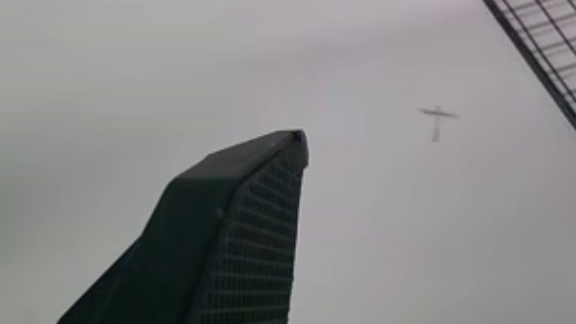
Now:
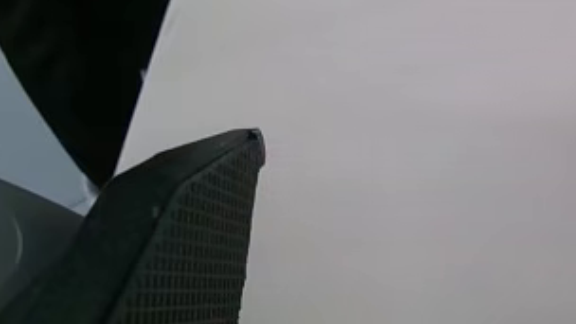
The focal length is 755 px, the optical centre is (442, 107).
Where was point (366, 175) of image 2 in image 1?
[116, 46]
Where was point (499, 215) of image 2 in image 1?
[232, 40]
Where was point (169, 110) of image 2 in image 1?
out of view
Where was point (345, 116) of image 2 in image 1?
[84, 12]
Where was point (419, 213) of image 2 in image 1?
[168, 58]
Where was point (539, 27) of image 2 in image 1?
out of view
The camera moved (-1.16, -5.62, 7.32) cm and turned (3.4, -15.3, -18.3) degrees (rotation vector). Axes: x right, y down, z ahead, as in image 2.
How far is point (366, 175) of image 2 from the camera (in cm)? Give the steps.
Same point in image 1: (116, 46)
Lens distortion: small
With the camera's turn undone = (116, 46) rotated by (-3.4, 15.3, 18.3) degrees = (359, 32)
Shift in y = 32 - 175 = -143 px
Pixels from centre = 32 - 107 = -75 px
Depth = (focal length · move down - pixels from centre · move ahead) / shift = (755 · (-5.62) - (-75) · 7.32) / (-143) = (-4243.1 - (-549)) / (-143) = -3694.1 / (-143) = 25.8 cm
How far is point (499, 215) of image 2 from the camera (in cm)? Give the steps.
Same point in image 1: (232, 40)
Lens distortion: small
With the camera's turn undone = (232, 40) rotated by (-3.4, 15.3, 18.3) degrees = (459, 57)
Shift in y = 57 - 215 = -158 px
Pixels from centre = 57 - 107 = -50 px
Depth = (focal length · move down - pixels from centre · move ahead) / shift = (755 · (-5.62) - (-50) · 7.32) / (-158) = (-4243.1 - (-366)) / (-158) = -3877.1 / (-158) = 24.5 cm
